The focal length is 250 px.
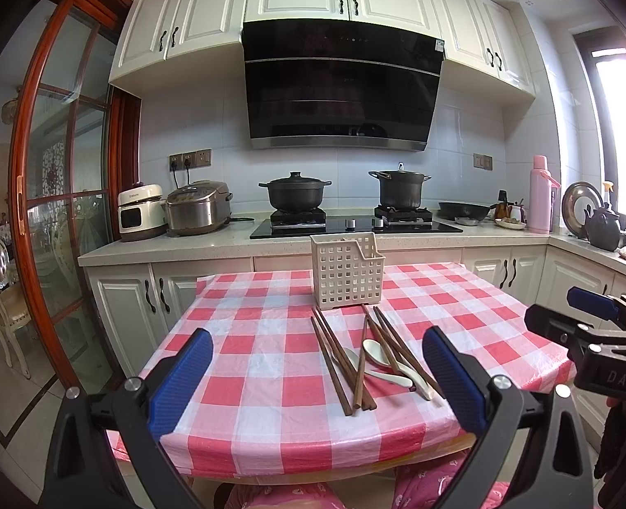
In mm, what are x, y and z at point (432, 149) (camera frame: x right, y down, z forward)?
(700, -626, 1289)

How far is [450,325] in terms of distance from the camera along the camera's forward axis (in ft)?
1.419

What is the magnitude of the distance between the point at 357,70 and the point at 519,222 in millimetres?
1067

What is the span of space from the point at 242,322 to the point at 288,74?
1011 mm

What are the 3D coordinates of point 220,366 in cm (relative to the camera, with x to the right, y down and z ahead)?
(-14.7, 17.6, 35.4)

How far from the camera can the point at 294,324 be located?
483 millimetres

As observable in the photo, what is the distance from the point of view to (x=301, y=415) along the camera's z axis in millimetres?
265

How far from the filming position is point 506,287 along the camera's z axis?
0.899 meters

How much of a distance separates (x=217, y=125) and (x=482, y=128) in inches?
64.86

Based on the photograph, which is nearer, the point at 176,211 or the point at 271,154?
the point at 176,211

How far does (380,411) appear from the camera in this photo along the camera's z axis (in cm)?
26.1

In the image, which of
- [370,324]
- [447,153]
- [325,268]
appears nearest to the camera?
[370,324]

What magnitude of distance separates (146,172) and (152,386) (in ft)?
5.140

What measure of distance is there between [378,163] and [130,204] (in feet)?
4.143

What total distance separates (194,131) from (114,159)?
0.511m

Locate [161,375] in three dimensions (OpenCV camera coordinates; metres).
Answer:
(-0.057, 0.045, 0.074)

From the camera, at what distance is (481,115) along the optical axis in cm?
123.0

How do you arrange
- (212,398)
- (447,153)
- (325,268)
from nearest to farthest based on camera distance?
1. (212,398)
2. (325,268)
3. (447,153)

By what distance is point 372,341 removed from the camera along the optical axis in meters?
0.383

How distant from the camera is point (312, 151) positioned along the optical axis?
126.2cm

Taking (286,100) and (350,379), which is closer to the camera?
(350,379)

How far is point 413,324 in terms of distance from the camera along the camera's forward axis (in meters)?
0.451

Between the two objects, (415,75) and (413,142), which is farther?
(413,142)
